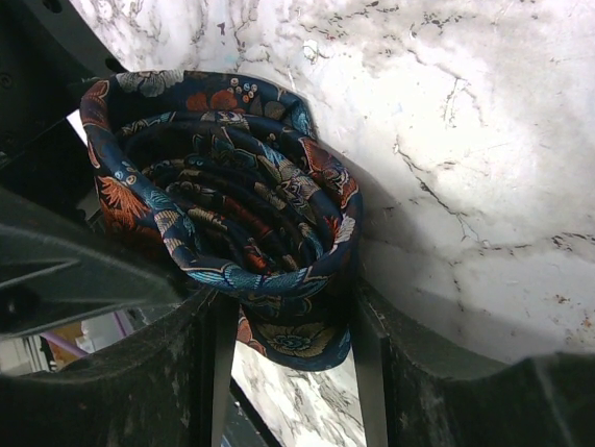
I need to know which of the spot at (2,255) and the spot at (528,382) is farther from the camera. The spot at (2,255) is further.
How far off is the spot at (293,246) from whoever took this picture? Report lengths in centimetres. It's about 14.3 centimetres away.
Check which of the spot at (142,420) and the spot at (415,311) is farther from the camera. The spot at (415,311) is the farther one.
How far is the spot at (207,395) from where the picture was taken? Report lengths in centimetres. Close to 10.4 centimetres.
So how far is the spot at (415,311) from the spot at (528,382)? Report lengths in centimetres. The distance is about 10.1 centimetres.
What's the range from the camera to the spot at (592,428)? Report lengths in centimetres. Its depth is about 2.9 centimetres.
